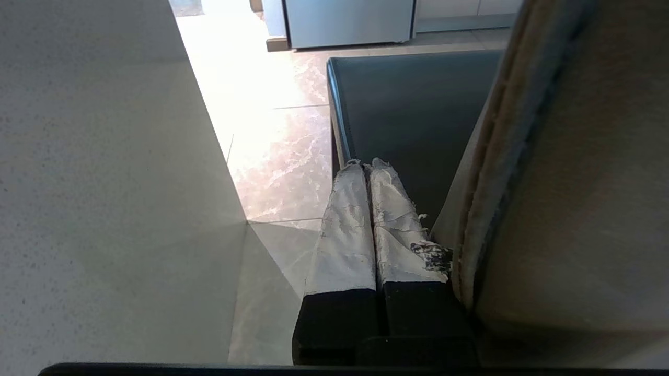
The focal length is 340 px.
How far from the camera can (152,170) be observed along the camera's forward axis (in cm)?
50.0

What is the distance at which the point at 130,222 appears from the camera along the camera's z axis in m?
0.43

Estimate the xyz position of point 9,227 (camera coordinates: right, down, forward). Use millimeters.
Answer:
(-262, 31, 270)

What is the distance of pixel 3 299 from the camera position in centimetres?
26.1

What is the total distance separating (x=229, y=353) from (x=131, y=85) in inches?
22.94

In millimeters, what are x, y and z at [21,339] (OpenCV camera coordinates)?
(-253, 122, 271)

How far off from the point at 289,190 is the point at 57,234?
795 millimetres

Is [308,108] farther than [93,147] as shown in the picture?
Yes

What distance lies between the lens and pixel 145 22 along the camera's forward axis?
1.703ft

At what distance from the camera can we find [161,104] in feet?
1.80

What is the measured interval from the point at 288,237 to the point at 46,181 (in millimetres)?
690

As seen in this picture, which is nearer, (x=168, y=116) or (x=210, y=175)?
(x=168, y=116)

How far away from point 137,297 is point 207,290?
24.5 centimetres

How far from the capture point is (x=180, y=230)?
575mm

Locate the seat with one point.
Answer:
[408,115]

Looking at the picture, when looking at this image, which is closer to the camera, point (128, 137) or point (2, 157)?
point (2, 157)

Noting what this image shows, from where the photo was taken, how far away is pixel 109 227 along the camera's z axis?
0.39 m

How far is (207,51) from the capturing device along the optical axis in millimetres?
1868
